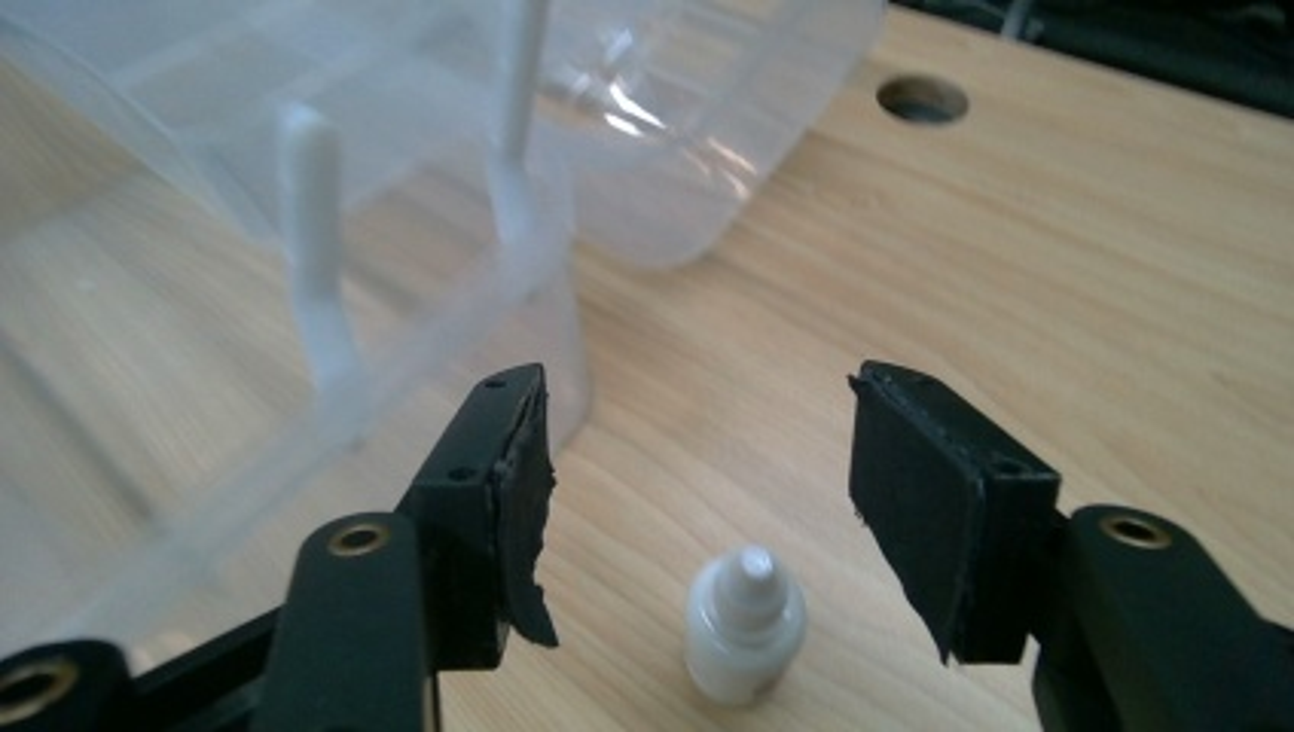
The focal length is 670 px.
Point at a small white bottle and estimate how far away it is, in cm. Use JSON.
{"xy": [743, 599], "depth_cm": 14.1}
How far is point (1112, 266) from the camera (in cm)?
28.8
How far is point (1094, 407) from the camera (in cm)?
24.9
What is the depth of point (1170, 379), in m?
0.253
